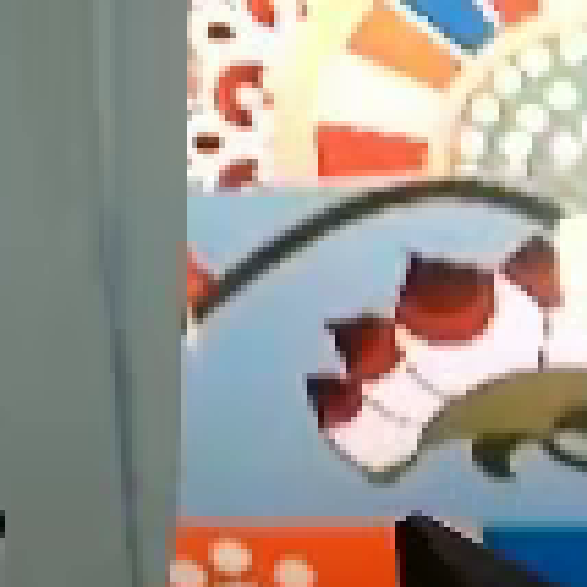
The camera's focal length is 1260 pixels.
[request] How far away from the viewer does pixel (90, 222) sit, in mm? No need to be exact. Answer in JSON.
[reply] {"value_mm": 385}
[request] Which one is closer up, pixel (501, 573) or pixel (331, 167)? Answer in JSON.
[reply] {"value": "pixel (501, 573)"}
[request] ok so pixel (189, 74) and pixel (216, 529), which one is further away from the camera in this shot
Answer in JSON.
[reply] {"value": "pixel (216, 529)"}
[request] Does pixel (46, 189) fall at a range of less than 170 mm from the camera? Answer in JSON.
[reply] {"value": false}
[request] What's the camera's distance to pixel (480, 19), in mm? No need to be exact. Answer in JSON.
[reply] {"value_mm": 350}
